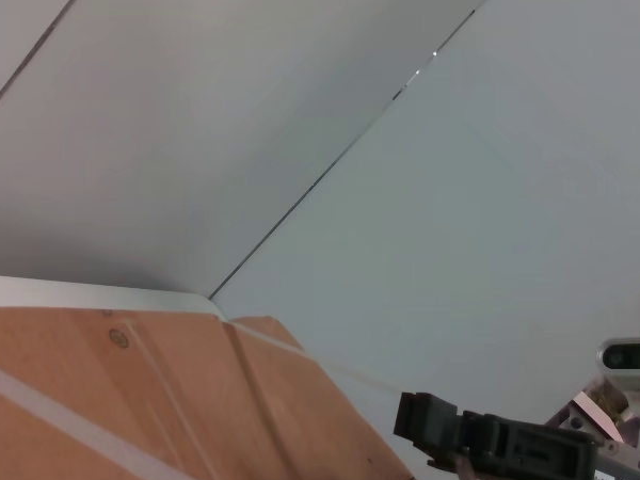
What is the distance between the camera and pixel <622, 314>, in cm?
Approx. 67.0 cm.
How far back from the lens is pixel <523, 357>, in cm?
Approx. 70.6 cm.
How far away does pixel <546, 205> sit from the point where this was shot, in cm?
Approx. 70.7 cm.
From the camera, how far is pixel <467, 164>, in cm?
Approx. 74.6 cm.
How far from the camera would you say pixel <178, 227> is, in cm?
Approx. 75.6 cm.
